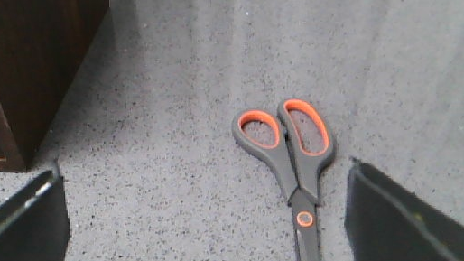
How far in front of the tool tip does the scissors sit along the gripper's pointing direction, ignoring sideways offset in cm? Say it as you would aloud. Eighteen centimetres.
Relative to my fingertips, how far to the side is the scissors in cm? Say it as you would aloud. Right: seven centimetres.
